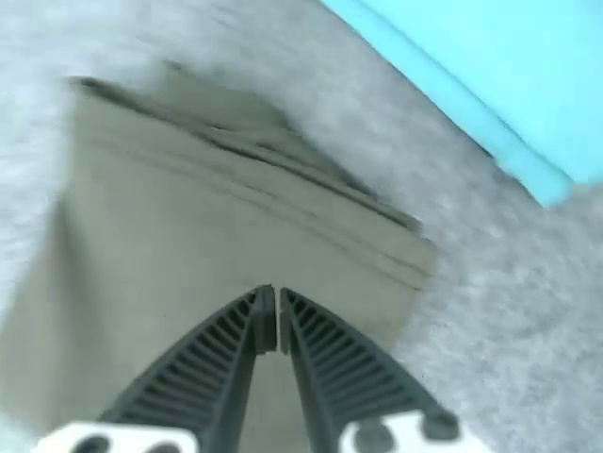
The surface at <404, 327> has a depth from the camera of 19 cm.
Looking through the camera, the surface at <137, 59> is about 20 cm away.
The distance of the surface at <320, 293> from the surface at <292, 204> is about 4 cm.
As far as I can tell, the surface at <427, 223> is 19 cm from the camera.
